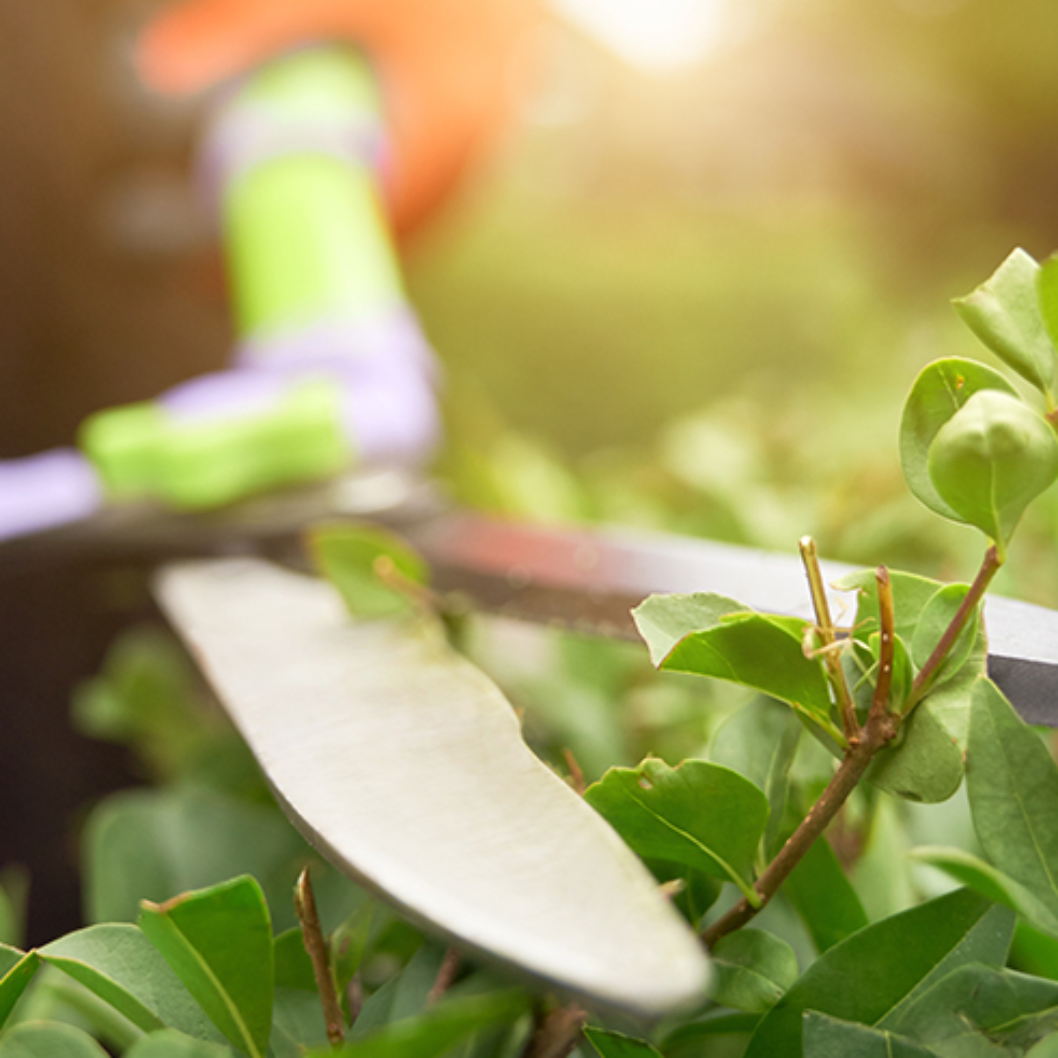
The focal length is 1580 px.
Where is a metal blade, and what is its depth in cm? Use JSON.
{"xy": [1015, 636], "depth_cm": 26.6}
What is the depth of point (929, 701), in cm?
24.8
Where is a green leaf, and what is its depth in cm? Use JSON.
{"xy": [869, 985], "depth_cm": 25.0}
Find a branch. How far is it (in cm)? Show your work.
Pixel: (828, 641)
Edge pixels: (804, 537), (852, 742)
Apparent span = √((852 - 804)² + (742 - 537)²) = 211 px
Real span ≈ 3.3 cm
Distance = focal length · real span / apparent span = 1580 · 3.3 / 211 = 24.7 cm
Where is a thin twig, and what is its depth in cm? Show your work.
Pixel: (811, 822)
Edge pixels: (712, 944), (893, 714)
Apparent span = √((893 - 712)² + (944 - 714)²) = 293 px
Real span ≈ 4.6 cm
Distance = focal length · real span / apparent span = 1580 · 4.6 / 293 = 24.8 cm
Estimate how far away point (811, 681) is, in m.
0.25
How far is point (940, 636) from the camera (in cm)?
25.0
